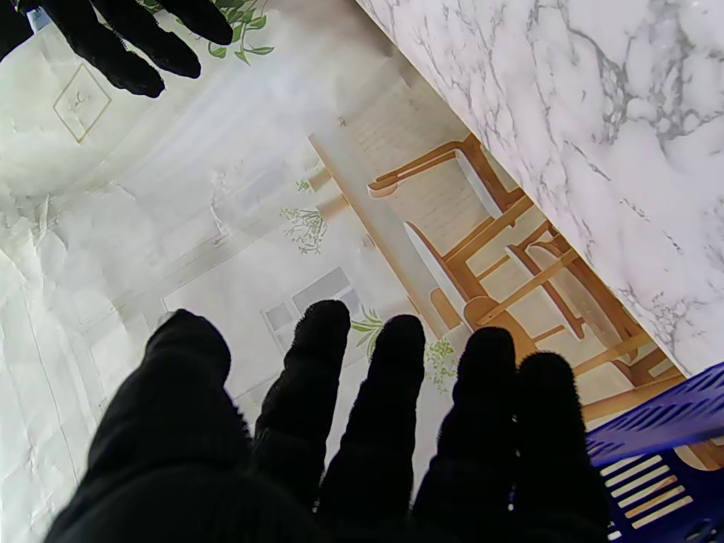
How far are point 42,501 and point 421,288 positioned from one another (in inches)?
28.75

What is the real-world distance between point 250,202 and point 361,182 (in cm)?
19.9

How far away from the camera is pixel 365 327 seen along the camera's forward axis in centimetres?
63.0

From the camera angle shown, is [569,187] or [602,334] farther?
[602,334]

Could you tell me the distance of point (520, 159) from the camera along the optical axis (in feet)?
1.44

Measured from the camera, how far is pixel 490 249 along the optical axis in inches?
23.94

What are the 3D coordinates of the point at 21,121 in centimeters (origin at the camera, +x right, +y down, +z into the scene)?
(-71.8, -31.6, 84.6)

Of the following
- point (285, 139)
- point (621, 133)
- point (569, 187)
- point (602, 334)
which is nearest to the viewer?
point (621, 133)

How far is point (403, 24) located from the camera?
52.6 cm

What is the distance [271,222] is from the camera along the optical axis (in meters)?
0.70

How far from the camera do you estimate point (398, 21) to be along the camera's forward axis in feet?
1.77

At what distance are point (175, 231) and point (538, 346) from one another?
620mm

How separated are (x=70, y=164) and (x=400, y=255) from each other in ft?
2.32

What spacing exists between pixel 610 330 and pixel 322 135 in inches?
20.46

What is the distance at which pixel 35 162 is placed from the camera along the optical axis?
849mm

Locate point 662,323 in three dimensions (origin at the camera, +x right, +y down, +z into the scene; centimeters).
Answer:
(25.7, 4.5, 35.9)

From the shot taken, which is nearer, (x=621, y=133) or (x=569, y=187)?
(x=621, y=133)

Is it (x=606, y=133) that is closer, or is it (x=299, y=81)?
(x=606, y=133)

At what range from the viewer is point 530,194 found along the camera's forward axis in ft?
1.53

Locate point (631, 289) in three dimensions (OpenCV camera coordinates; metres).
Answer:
(0.241, 0.016, 0.376)

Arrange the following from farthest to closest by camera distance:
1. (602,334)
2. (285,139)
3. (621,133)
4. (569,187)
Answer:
1. (285,139)
2. (602,334)
3. (569,187)
4. (621,133)

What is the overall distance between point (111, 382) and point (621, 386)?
0.76 metres

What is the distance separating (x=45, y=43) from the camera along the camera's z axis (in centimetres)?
80.2
